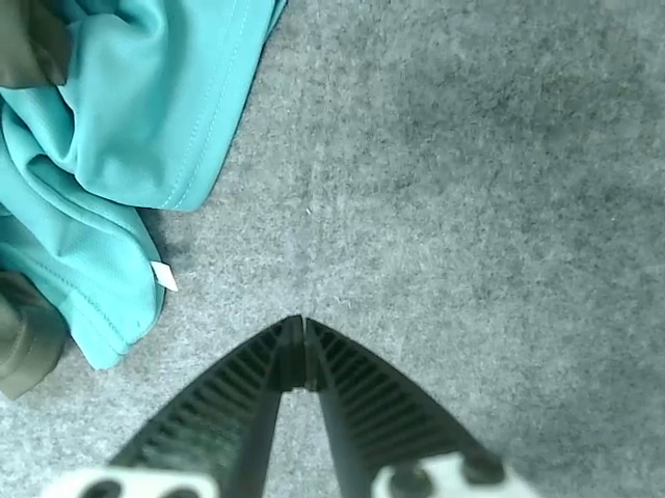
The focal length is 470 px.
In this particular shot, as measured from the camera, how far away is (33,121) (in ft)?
0.55

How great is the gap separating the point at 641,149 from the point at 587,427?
0.14 metres

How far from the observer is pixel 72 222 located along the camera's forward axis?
198 mm

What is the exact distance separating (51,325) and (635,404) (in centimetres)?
28.0

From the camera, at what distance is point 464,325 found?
0.22 m

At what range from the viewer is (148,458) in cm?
8.2

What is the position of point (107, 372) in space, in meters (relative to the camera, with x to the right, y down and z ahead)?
(-0.114, 0.062, 0.240)

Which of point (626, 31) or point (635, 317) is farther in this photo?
point (635, 317)

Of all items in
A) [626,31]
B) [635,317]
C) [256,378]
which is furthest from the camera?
[635,317]

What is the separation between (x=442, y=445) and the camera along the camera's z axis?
0.270 feet

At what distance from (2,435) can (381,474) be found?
264 mm

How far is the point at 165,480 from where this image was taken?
0.249 feet

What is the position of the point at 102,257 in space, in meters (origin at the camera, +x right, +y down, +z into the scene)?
(-0.101, 0.003, 0.209)

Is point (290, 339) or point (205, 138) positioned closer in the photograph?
point (290, 339)

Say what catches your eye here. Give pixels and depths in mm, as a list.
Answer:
- dark olive cloth (20, 347): 206 mm

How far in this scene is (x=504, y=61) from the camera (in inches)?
7.68

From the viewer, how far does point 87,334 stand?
223mm
